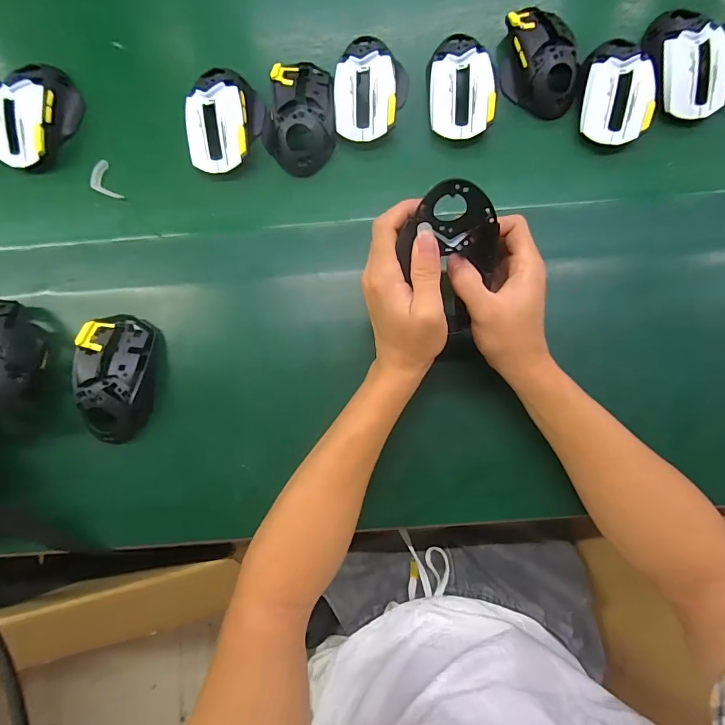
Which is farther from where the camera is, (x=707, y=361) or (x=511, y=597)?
(x=511, y=597)

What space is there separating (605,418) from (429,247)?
19.7 cm

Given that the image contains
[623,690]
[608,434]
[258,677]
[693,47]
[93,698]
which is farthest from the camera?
[93,698]

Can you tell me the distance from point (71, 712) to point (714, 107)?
5.103 ft

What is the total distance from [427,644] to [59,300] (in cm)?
49.7

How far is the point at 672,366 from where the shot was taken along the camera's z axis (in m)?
0.396

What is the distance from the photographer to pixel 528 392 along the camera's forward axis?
34.6 centimetres

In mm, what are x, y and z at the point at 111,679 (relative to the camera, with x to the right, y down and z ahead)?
(-572, 725, 980)

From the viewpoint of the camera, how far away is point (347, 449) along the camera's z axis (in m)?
0.338

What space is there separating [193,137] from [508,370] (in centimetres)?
37.8

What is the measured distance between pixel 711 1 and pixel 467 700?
97.9 cm

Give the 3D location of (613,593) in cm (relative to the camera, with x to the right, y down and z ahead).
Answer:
(29.8, 27.3, 49.2)

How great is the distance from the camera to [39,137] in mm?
427

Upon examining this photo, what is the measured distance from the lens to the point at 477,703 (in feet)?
1.094

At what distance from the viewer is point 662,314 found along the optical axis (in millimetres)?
407

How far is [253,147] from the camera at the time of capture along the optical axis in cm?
43.8

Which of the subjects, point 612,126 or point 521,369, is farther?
point 612,126

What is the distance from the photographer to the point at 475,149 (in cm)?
43.8

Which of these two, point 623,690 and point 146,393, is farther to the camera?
point 623,690

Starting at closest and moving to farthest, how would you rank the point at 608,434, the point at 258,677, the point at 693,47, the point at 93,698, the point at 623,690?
1. the point at 258,677
2. the point at 608,434
3. the point at 693,47
4. the point at 623,690
5. the point at 93,698

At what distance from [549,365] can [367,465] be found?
0.171 meters

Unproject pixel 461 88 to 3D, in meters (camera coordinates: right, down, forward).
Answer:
(0.099, -0.272, 0.412)

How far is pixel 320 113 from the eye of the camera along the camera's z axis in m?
0.416
